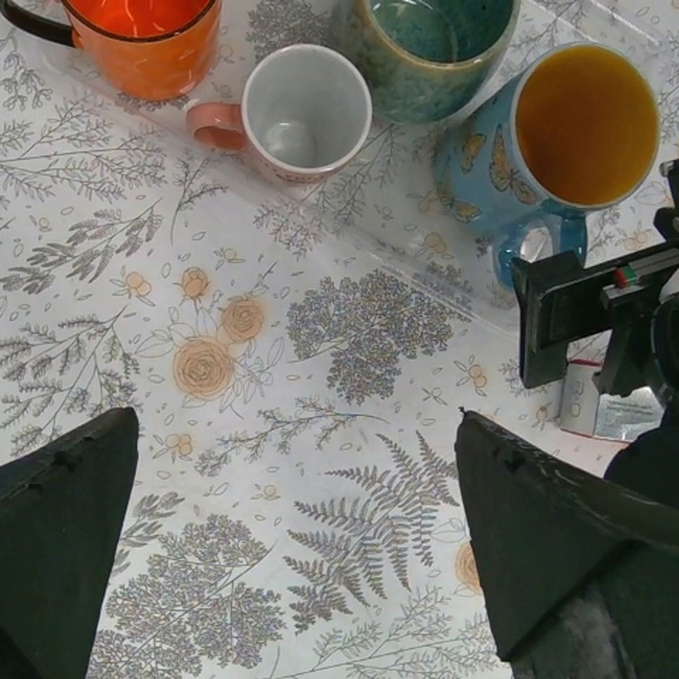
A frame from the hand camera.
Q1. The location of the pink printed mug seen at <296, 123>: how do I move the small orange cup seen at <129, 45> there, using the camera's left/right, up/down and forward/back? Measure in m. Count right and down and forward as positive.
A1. (0.086, 0.007, 0.093)

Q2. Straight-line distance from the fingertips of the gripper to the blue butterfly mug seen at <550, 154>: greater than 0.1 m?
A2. Yes.

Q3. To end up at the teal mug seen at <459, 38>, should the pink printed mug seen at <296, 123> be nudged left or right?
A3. right

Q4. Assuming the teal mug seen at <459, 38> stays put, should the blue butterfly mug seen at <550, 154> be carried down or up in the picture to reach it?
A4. up

